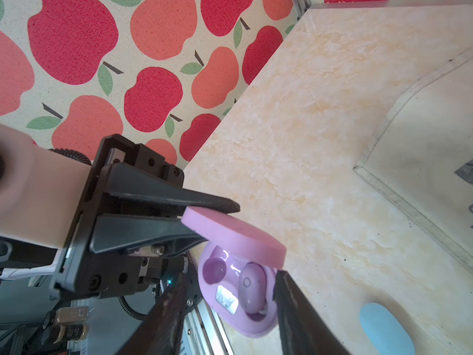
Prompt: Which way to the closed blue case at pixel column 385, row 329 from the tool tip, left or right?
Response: Right, no doubt.

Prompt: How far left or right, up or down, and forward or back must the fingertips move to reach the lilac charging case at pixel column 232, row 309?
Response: That's 1 millimetre right, 18 millimetres down and 0 millimetres back.

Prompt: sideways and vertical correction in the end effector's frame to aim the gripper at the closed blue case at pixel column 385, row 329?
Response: To line the gripper up with the closed blue case at pixel column 385, row 329 in its own frame, it should move 190 millimetres right and 181 millimetres down.

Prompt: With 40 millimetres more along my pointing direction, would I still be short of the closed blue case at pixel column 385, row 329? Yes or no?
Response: Yes.

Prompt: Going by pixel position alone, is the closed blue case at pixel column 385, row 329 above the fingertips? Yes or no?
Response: No.

